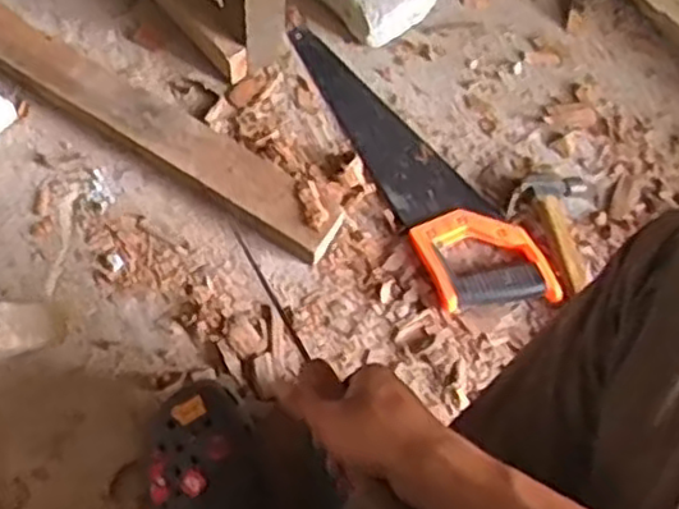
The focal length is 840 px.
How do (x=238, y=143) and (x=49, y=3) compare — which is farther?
(x=49, y=3)

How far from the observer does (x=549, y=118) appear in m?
0.985

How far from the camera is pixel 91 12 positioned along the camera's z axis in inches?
39.51

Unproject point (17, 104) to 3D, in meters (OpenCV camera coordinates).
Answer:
(-0.374, -0.175, 0.943)

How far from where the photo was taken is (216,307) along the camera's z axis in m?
0.874

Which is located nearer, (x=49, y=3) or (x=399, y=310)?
(x=399, y=310)

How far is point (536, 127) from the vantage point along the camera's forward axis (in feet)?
3.215

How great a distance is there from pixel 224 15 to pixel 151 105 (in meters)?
0.128

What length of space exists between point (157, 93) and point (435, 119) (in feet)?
1.075

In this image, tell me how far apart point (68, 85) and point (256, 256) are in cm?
28.4

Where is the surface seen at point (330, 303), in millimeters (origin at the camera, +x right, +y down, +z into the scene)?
(-11, 49, 883)

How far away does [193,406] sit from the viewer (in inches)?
29.99

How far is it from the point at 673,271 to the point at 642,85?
0.567 metres

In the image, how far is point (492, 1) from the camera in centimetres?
105.0

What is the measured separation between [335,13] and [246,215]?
29.1 cm

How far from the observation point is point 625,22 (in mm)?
1021

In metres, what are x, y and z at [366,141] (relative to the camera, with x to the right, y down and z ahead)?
(0.030, -0.132, 0.958)

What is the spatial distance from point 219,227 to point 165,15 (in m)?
0.287

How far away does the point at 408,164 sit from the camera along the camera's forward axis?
0.951 meters

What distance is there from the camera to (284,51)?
3.253ft
